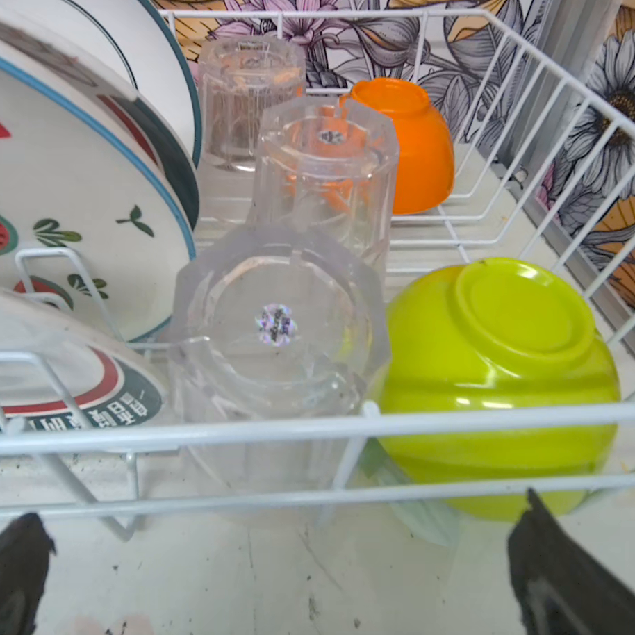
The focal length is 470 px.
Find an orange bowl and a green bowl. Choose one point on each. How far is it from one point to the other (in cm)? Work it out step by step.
Orange bowl: at (396, 98), depth ≈ 32.3 cm
Green bowl: at (493, 335), depth ≈ 17.5 cm
Offset in the image plane ≈ 13.5 cm
Depth offset = 32.3 - 17.5 = 14.8 cm
Distance = √(offset in the image plane² + depth offset²) = √(13.5² + 14.8²) = 20.0 cm
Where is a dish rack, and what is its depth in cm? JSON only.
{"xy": [474, 225], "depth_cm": 36.5}
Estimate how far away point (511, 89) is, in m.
0.451
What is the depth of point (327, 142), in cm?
20.8
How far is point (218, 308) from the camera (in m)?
0.142
